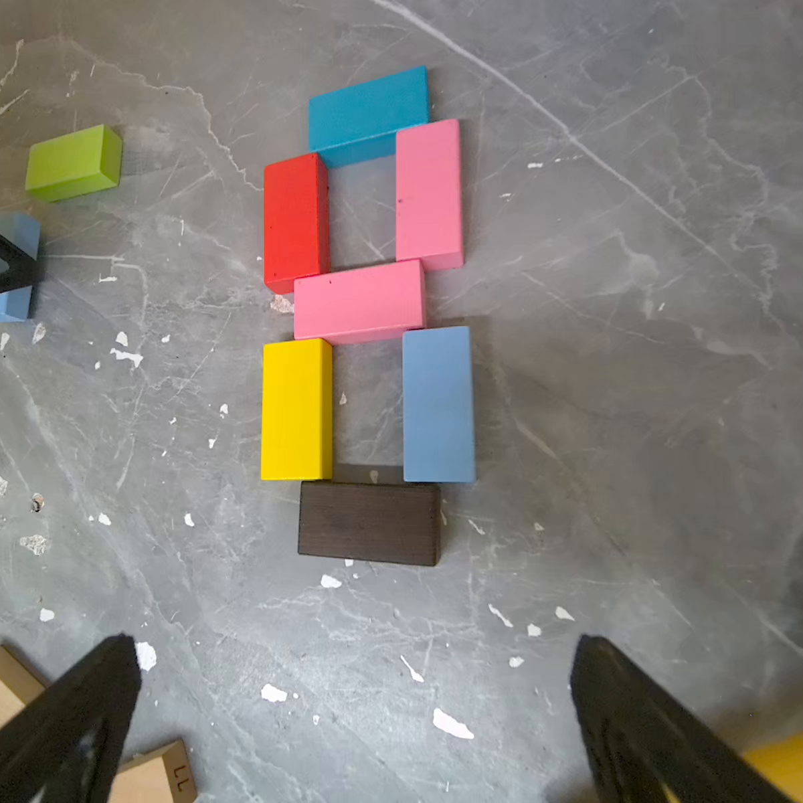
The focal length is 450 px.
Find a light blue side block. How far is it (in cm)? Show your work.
Pixel: (439, 405)
Edges: (403, 405), (473, 404)
Size in pixels = √((473 − 403)² + (405 − 404)²) = 70 px
Real size ≈ 2.8 cm
Distance = focal length × real size ÷ size in pixels = 450 × 2.8 ÷ 70 = 18.0 cm
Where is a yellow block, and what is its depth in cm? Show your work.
Pixel: (296, 410)
Edges: (261, 409), (332, 409)
Size in pixels = 332 − 261 = 71 px
Real size ≈ 3.3 cm
Distance = focal length × real size ÷ size in pixels = 450 × 3.3 ÷ 71 = 20.9 cm
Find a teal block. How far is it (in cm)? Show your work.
Pixel: (369, 111)
Edges: (308, 138), (430, 103)
Size in pixels = √((430 − 308)² + (138 − 103)²) = 127 px
Real size ≈ 5.9 cm
Distance = focal length × real size ÷ size in pixels = 450 × 5.9 ÷ 127 = 20.9 cm
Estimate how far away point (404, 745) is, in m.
0.184
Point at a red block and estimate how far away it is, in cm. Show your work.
Pixel: (295, 221)
Edges: (297, 157), (297, 279)
Size in pixels = 279 − 157 = 122 px
Real size ≈ 5.8 cm
Distance = focal length × real size ÷ size in pixels = 450 × 5.8 ÷ 122 = 21.4 cm
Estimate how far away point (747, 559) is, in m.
0.160
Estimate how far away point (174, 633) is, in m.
0.222
